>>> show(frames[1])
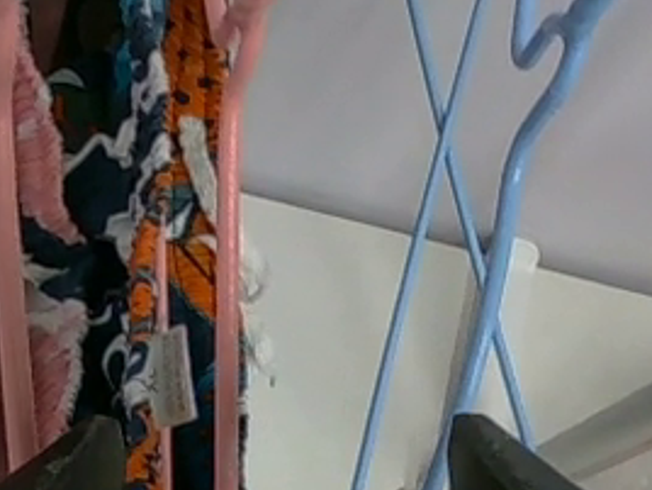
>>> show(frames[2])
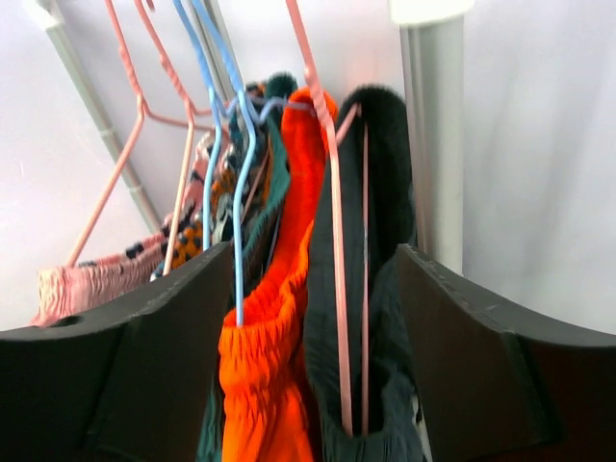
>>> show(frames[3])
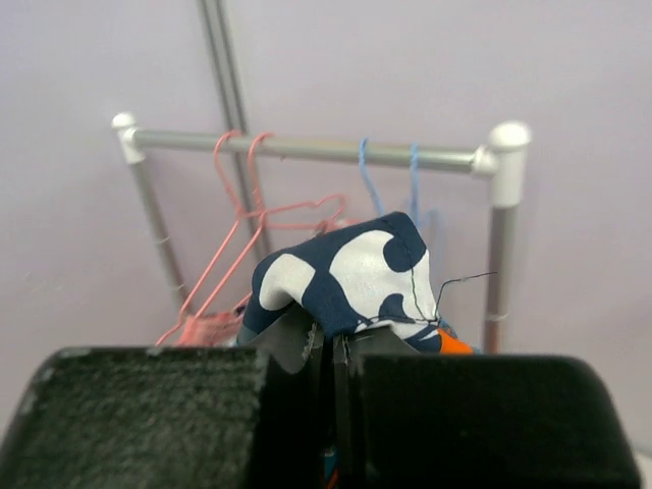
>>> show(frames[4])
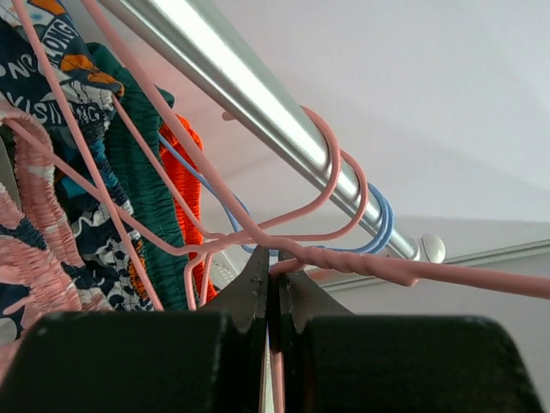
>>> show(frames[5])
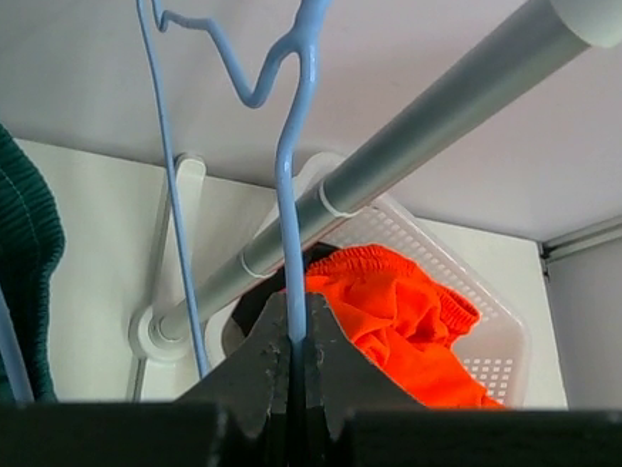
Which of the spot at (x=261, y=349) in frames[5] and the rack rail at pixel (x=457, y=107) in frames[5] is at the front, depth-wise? the spot at (x=261, y=349) in frames[5]
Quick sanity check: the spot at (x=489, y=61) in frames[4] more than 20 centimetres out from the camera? yes
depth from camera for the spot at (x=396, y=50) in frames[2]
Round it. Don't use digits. thirty-four centimetres
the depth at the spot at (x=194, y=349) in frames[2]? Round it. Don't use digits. ten centimetres
